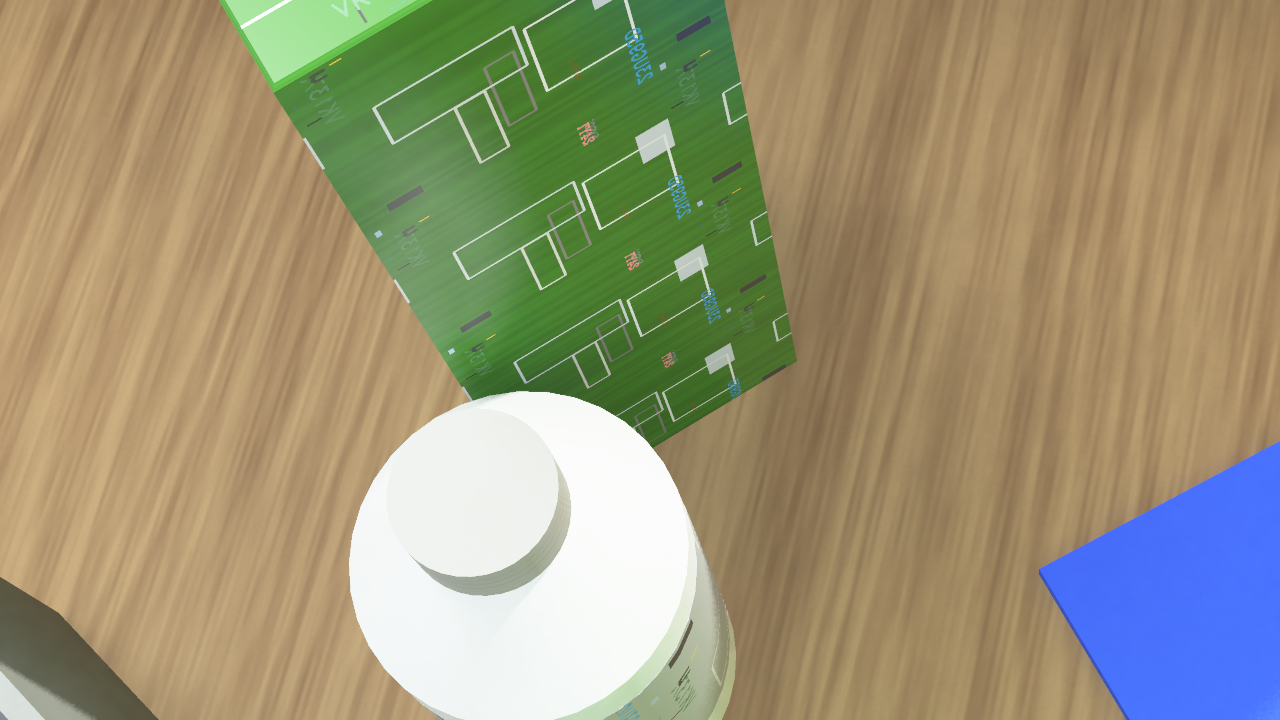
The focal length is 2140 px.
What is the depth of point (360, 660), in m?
0.495
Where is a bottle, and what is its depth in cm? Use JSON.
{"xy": [539, 571], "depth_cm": 37.1}
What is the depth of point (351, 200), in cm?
34.0
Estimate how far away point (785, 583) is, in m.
0.488
